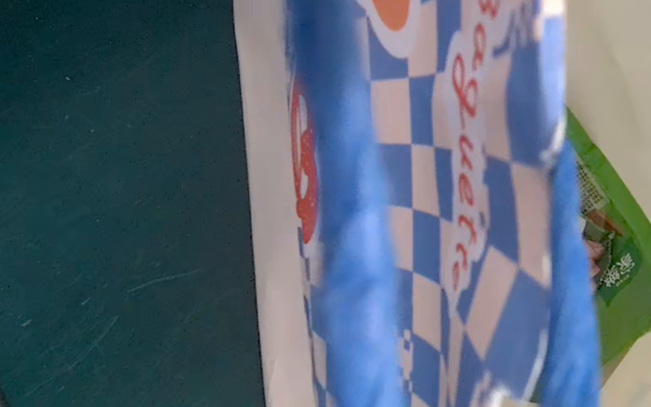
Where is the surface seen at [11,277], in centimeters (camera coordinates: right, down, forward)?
(-15.6, 3.4, 34.2)

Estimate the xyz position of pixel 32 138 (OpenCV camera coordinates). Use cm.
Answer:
(-15.0, -3.4, 34.7)

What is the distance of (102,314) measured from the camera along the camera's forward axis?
334 mm

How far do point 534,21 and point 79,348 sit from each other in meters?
0.33

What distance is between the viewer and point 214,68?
33.7cm

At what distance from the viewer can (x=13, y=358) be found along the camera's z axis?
1.109 ft

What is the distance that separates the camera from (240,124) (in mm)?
333

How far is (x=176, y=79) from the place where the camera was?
33.9cm

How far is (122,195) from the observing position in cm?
33.8

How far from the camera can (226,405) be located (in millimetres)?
322

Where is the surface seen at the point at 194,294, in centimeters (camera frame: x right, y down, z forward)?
(-6.4, 4.4, 32.9)

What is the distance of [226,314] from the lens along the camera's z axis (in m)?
0.33

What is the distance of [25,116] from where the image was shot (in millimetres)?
348
